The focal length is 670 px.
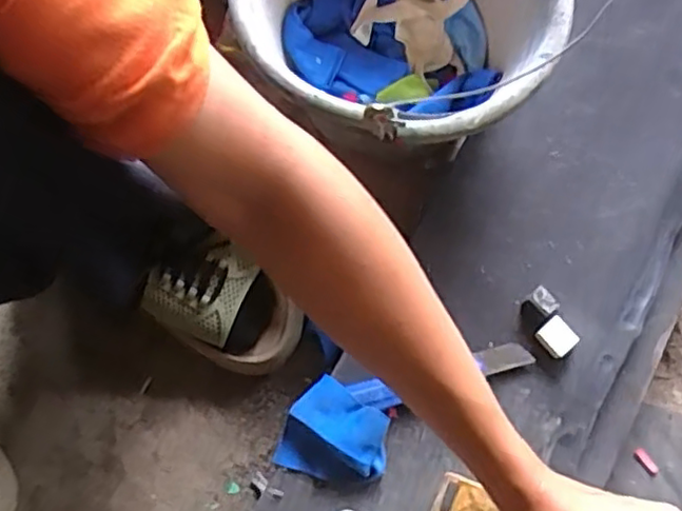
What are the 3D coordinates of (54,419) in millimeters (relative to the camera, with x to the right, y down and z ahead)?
(-240, 137, 565)

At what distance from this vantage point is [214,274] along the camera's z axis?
53.9 centimetres

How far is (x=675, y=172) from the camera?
0.57 m

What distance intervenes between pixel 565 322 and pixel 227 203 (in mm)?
325

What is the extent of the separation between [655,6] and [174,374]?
55.9 centimetres

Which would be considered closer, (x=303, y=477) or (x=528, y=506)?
(x=528, y=506)

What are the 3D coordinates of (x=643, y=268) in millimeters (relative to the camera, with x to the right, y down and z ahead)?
(242, 10, 541)

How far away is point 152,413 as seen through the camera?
22.31 inches

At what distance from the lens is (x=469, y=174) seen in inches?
22.44

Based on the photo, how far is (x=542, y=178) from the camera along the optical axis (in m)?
0.56

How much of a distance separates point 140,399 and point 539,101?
16.79 inches

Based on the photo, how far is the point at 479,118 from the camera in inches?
18.53

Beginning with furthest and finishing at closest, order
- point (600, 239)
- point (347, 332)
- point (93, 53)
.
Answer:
point (600, 239) → point (347, 332) → point (93, 53)

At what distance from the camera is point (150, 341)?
0.58 meters

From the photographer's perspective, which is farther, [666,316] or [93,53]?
[666,316]

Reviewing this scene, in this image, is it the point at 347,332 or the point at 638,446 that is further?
the point at 638,446

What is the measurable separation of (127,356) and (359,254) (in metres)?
0.35

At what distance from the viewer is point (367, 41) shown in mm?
608

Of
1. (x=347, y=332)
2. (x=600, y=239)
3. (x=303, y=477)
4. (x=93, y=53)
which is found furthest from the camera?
(x=600, y=239)

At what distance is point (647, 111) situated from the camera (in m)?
0.59

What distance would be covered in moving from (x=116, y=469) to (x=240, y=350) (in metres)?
0.14

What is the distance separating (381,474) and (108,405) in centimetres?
23.8

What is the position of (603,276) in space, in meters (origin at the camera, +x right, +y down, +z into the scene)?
(0.207, 0.016, 0.535)
